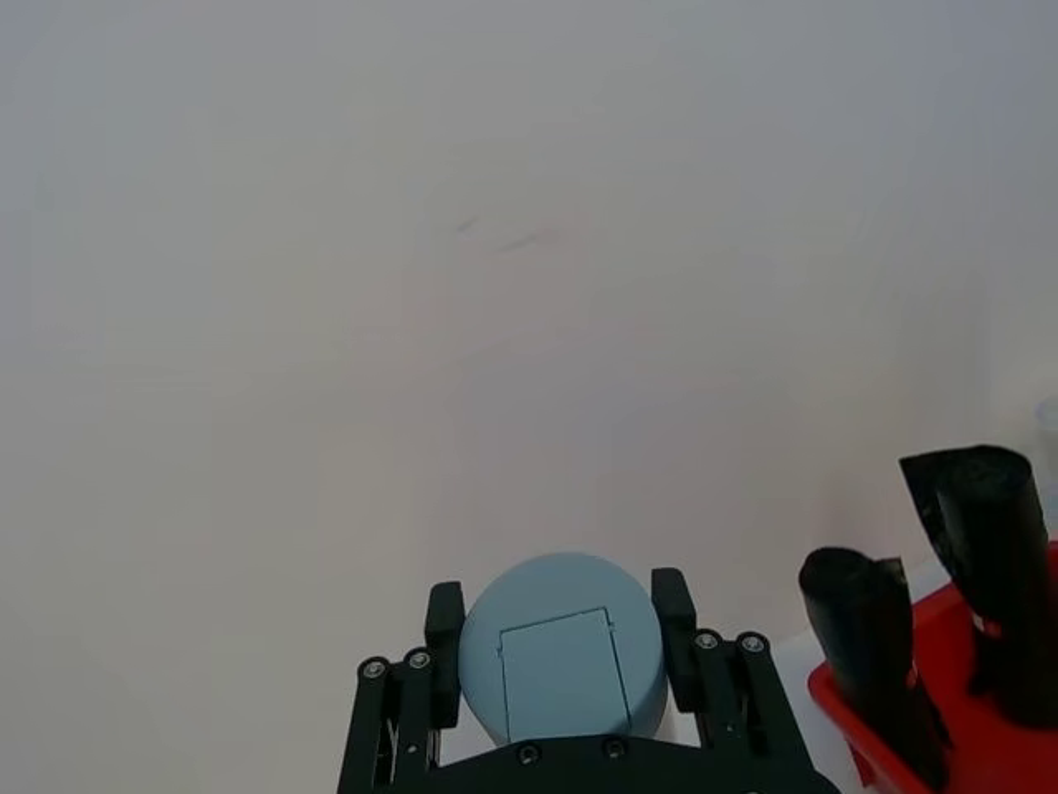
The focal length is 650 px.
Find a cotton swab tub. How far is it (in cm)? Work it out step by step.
Location: (562, 670)
Opposite edges: (460, 653), (662, 641)
Apparent size = sqrt((662 - 460)^2 + (653 - 641)^2) = 202 px
Real size ≈ 5.1 cm
Distance from the camera = focal length * real size / apparent size = 650 * 5.1 / 202 = 16.4 cm
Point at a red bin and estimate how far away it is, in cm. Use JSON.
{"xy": [976, 746], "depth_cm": 37.0}
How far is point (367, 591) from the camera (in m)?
0.41
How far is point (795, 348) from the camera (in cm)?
43.3
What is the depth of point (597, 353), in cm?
40.2
